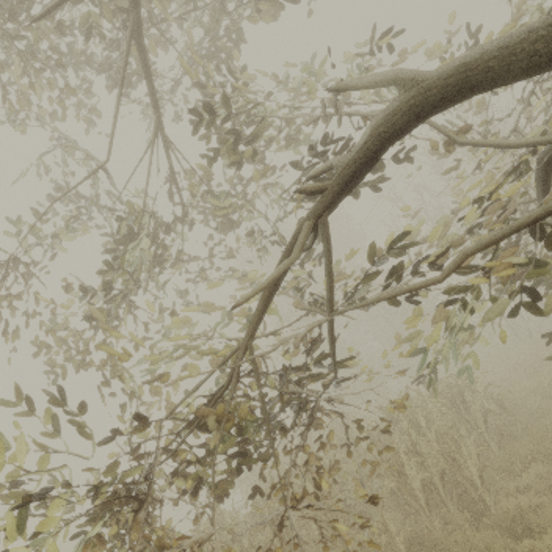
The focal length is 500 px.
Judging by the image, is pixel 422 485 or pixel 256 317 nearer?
pixel 256 317

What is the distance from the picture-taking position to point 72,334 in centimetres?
640

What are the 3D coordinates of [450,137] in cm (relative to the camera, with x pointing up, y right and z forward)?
(103, 132, 455)

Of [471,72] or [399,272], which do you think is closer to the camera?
[471,72]

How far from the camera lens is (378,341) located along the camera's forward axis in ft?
94.9

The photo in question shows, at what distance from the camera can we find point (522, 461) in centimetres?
842

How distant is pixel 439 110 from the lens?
304 cm

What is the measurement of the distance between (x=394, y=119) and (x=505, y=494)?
6.50 meters

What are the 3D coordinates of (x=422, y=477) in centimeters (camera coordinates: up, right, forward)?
(-282, 198, 693)

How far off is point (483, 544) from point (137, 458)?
4.61m

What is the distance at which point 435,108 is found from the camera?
3039mm

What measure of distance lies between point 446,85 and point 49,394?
11.4 feet

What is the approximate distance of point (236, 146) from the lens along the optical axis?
5425 millimetres

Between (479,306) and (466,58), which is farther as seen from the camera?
(479,306)

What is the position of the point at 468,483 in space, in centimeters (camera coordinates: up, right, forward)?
(-313, 279, 756)

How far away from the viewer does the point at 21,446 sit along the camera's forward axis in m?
2.85

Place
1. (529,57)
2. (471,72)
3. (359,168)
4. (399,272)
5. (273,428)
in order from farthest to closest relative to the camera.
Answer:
(273,428) > (399,272) > (359,168) > (471,72) > (529,57)

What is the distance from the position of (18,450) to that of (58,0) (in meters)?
3.71

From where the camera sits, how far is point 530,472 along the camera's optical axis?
7641 mm

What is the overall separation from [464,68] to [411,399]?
38.3 feet

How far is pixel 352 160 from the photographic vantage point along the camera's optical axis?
331 cm

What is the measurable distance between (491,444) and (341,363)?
6382 millimetres

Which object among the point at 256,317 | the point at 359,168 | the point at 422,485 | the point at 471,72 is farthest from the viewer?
the point at 422,485
